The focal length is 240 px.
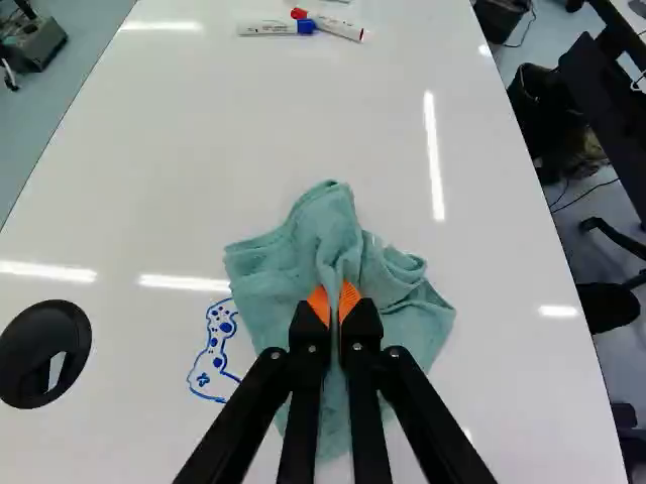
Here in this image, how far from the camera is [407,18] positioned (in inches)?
15.97

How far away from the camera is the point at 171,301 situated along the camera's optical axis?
8.63 inches

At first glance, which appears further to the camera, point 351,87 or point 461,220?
point 351,87

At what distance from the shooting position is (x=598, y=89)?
0.575m

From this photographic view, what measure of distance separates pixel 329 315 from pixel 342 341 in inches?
0.64

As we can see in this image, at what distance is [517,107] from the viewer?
40.35 inches

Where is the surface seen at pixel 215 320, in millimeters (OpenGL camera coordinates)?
(-105, -62, -216)

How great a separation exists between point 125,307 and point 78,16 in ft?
8.240

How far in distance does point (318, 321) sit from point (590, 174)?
190.8cm

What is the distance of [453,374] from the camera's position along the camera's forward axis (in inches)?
8.27

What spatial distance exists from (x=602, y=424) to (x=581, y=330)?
0.081 metres

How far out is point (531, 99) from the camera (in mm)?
959

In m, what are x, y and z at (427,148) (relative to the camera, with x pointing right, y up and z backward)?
(0.119, 0.129, -0.302)

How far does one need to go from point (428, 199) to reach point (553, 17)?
323.2cm

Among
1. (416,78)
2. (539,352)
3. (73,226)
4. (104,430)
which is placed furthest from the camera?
(416,78)

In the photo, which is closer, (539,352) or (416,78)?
(539,352)

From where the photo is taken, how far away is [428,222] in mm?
264

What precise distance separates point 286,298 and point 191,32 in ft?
1.482

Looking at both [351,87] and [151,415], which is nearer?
[151,415]

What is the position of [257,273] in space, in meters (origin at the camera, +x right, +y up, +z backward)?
(-0.063, -0.019, -0.202)

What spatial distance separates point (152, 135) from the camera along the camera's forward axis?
0.941 feet

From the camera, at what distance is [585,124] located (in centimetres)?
100.6

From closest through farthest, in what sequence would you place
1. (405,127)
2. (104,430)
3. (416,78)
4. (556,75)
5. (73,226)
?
(104,430)
(73,226)
(405,127)
(416,78)
(556,75)
